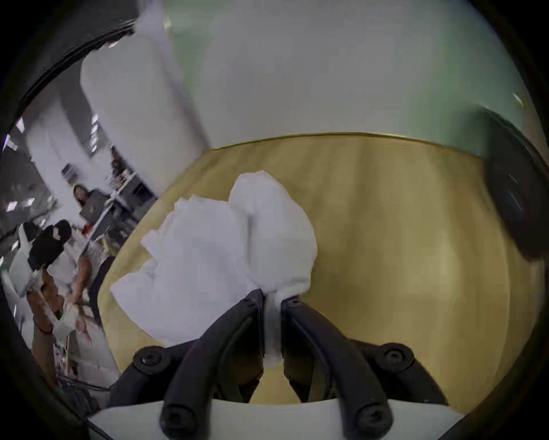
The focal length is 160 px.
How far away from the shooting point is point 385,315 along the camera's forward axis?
0.119 meters

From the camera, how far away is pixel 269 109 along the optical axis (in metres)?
0.396

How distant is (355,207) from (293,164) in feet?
0.576

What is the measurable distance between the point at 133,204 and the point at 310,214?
2.128 m

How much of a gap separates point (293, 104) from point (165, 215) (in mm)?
462

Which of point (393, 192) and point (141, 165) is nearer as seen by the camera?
point (393, 192)

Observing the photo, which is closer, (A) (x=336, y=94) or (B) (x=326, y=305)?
(B) (x=326, y=305)

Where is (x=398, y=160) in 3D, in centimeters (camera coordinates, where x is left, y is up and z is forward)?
(-24.9, 12.0, 25.0)

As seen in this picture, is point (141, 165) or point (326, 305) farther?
point (141, 165)

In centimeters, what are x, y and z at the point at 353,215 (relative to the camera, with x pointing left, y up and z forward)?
(-11.0, 0.7, 20.9)

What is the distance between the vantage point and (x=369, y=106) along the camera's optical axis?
281 mm

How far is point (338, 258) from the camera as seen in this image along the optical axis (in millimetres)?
179

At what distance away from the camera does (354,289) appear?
14.9cm

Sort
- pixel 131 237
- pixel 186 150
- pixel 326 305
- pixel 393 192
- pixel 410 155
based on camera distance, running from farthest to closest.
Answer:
pixel 186 150, pixel 131 237, pixel 410 155, pixel 393 192, pixel 326 305

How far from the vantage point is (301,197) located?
264mm

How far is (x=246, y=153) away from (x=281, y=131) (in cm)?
12.3

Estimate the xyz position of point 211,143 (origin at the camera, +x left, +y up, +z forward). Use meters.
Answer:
(0.250, 0.302, 0.569)

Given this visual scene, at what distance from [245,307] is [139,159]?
615 mm

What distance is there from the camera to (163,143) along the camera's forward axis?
472 mm

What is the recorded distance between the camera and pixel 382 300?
0.426ft

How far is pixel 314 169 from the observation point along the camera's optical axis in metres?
0.305

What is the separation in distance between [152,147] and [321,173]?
57.4cm

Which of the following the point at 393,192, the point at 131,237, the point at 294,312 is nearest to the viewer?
the point at 294,312
